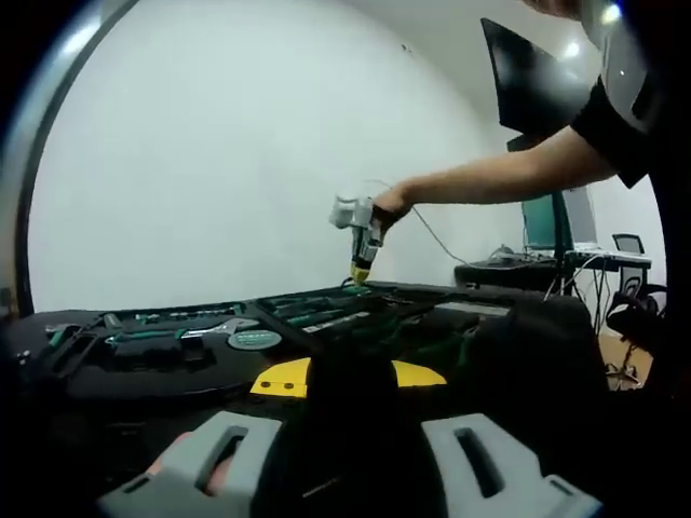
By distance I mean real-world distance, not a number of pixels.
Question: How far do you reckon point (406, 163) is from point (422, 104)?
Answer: 52.6 centimetres

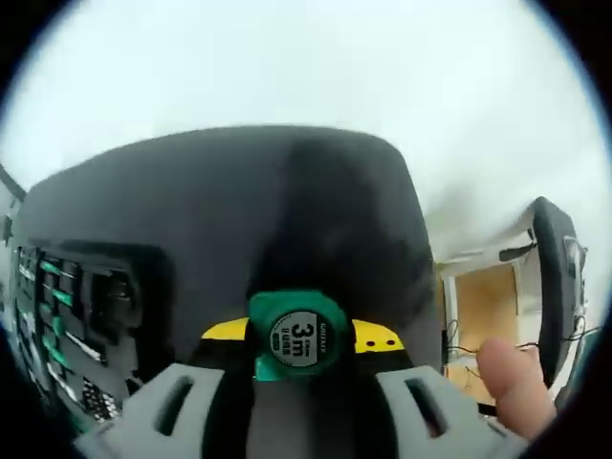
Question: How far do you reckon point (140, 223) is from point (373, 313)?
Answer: 23.8 centimetres

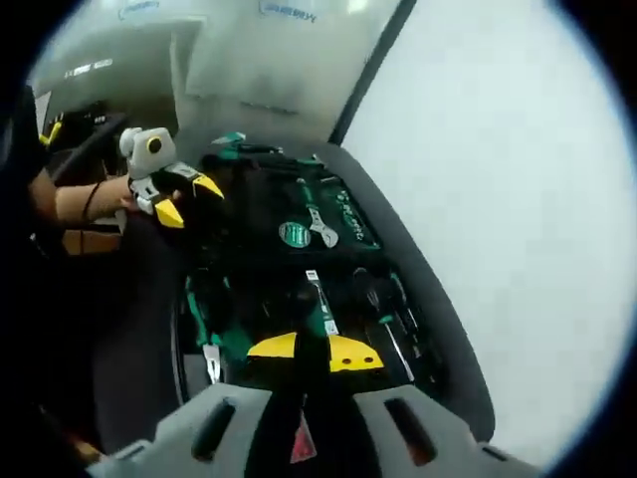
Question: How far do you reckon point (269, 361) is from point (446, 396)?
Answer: 37.0 centimetres

